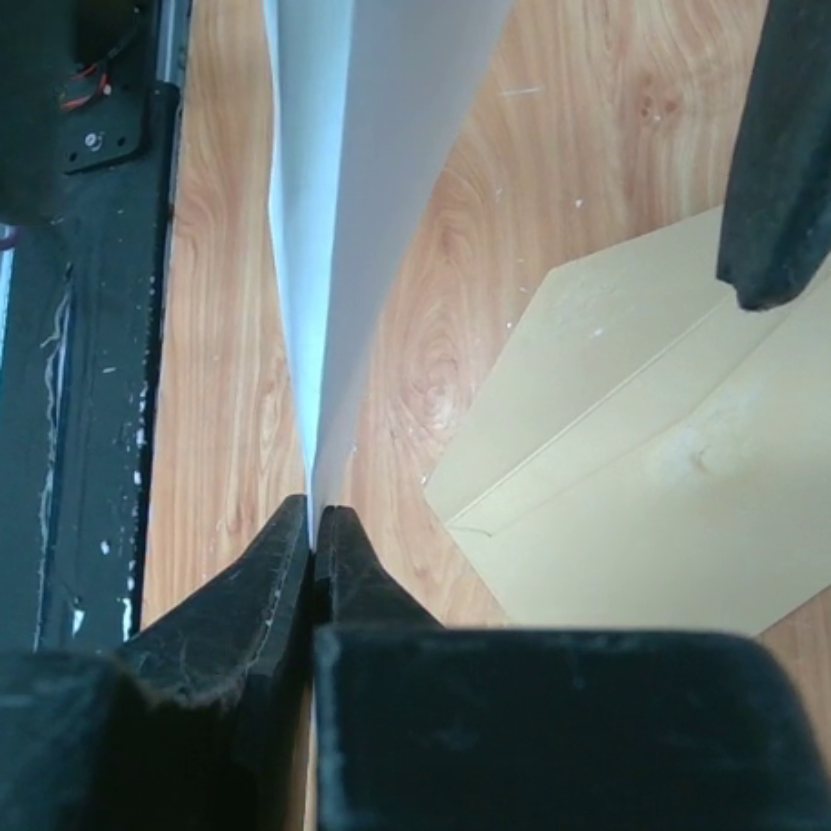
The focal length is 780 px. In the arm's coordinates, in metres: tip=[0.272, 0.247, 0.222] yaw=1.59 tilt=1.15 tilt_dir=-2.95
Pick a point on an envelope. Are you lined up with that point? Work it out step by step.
Envelope: at (702, 448)
Going straight down, the gripper lands at: (524, 575)
Gap right in the image ≈ 0.077 m
Gap up in the image ≈ 0.050 m
Image right, in the arm's axes = (cos(yaw), sin(yaw)) = (cos(1.59), sin(1.59)) = (-0.019, 1.000)
Image up, in the arm's axes = (-sin(yaw), cos(yaw)) = (-1.000, -0.019)
Move = gap right × image right + gap up × image up = 0.077 × (-0.019, 1.000) + 0.050 × (-1.000, -0.019) = (-0.051, 0.076) m
Goal = tip + move = (0.272, 0.247) + (-0.051, 0.076) = (0.221, 0.323) m
Distance to move = √((-0.051)² + 0.076²) = 0.092 m
Lined up (within 0.02 m)? 0.092 ≥ 0.02, so no
